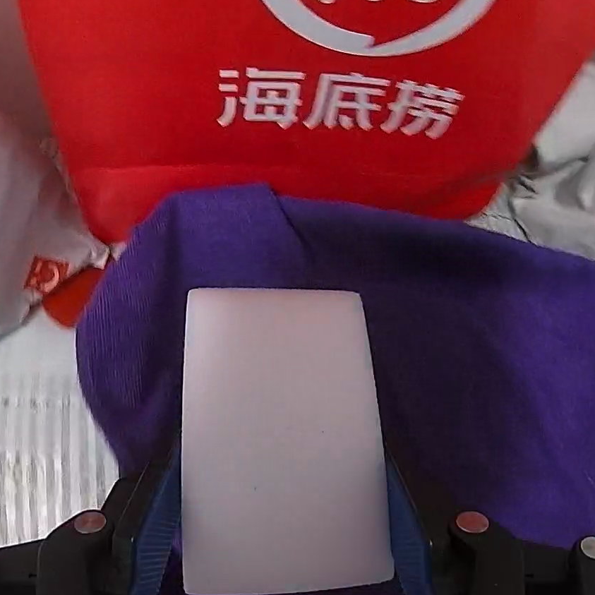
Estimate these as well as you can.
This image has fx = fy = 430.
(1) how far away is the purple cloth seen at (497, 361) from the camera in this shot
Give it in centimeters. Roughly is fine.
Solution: 21 centimeters.
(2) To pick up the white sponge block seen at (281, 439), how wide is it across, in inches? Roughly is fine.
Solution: 2 inches.
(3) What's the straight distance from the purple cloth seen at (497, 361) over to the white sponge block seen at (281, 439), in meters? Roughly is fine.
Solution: 0.16 meters.
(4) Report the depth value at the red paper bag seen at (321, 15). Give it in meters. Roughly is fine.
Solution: 0.11 meters.
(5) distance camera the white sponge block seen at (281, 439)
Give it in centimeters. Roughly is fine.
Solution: 10 centimeters.
